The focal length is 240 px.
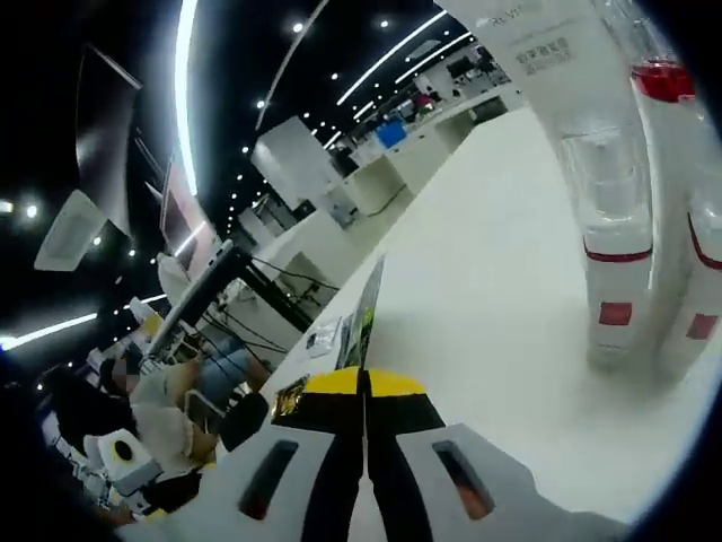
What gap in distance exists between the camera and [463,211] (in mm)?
318

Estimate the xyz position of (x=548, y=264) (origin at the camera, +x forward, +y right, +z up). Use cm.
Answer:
(15.2, 14.8, 0.0)

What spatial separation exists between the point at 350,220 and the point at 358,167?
1146 millimetres

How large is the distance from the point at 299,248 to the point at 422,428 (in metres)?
1.800

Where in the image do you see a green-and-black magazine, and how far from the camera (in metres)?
(363,317), 0.169 metres

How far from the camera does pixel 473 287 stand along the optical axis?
0.654 ft

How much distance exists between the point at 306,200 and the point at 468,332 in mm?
4361

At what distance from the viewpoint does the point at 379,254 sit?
396 millimetres

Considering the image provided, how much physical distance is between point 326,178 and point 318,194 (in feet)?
1.195

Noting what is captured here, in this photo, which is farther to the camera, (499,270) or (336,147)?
(336,147)

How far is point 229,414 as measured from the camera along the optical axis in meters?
0.233

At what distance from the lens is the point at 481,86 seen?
223.7 cm

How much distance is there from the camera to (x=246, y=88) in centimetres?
236.7

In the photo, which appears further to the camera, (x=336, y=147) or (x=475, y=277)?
(x=336, y=147)

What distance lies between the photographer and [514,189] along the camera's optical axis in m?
0.265

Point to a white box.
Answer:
(547,51)

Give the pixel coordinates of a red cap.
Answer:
(663, 78)

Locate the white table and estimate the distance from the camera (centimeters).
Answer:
(486,295), 18.2 centimeters

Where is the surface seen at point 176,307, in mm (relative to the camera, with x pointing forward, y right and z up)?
(284, -297, -66)

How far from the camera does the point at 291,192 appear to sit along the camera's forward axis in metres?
4.208

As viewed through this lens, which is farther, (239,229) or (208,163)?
(239,229)
